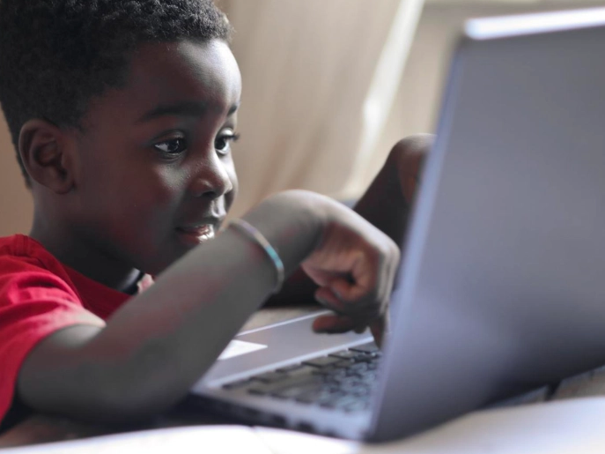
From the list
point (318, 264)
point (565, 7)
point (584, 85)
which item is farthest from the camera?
point (565, 7)

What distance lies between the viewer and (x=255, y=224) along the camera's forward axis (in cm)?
43

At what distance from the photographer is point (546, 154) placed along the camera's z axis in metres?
0.33

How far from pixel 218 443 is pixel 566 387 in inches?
8.9

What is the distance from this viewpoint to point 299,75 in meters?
1.23

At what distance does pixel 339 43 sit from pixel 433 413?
95 cm

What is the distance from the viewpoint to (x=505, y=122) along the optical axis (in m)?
0.30

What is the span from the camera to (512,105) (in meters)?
0.30

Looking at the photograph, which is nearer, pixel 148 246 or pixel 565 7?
pixel 148 246

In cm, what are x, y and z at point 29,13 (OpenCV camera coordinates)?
(-22, -17, 63)

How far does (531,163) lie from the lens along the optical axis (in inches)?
12.8

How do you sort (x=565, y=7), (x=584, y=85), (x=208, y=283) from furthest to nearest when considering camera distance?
(x=565, y=7) > (x=208, y=283) > (x=584, y=85)

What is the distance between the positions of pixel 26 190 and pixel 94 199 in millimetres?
526

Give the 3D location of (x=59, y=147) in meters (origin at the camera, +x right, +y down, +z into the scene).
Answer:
(-0.20, -0.06, 0.63)

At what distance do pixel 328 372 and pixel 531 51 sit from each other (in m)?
0.22

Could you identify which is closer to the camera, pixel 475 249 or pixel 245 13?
pixel 475 249

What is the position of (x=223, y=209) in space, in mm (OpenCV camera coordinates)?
(-65, -14, 649)

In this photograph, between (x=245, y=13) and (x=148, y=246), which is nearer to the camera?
(x=148, y=246)

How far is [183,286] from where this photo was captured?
400mm

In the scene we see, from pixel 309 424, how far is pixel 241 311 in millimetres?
67

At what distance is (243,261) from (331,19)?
88 centimetres

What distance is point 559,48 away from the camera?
307 millimetres

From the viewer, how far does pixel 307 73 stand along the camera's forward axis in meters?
1.23
